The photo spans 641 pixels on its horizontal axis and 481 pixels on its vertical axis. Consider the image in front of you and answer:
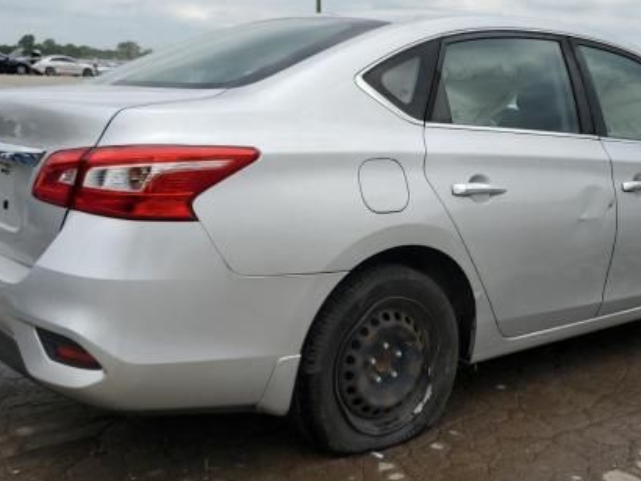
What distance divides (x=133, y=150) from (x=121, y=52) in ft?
237

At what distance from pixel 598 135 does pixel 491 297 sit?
3.22 feet

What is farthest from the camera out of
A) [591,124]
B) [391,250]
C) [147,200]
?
[591,124]

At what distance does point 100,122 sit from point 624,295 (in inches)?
98.6

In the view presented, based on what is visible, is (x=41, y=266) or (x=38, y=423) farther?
(x=38, y=423)

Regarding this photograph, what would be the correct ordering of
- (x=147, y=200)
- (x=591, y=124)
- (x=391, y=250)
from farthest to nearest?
(x=591, y=124) → (x=391, y=250) → (x=147, y=200)

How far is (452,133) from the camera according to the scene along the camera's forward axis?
3.28m

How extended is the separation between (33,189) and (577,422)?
2324 mm

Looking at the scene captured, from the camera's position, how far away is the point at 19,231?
2.93 meters

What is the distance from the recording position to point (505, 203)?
336 centimetres

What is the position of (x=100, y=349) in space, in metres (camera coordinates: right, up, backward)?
(-0.64, -0.32, -2.64)

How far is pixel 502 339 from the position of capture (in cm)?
358

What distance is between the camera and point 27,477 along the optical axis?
10.2ft

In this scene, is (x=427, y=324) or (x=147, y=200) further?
(x=427, y=324)

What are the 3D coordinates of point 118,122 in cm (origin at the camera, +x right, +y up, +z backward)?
(-61, 36, -270)

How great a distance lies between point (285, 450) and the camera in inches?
131

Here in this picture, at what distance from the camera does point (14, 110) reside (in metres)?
3.05

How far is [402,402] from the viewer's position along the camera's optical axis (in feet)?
10.9

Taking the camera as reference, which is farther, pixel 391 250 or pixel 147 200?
pixel 391 250

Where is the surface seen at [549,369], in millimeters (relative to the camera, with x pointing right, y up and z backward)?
(1131, -637, -4299)

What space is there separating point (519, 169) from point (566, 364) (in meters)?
1.37

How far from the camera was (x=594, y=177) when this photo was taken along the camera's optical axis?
372cm

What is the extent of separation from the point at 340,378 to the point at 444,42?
1358mm
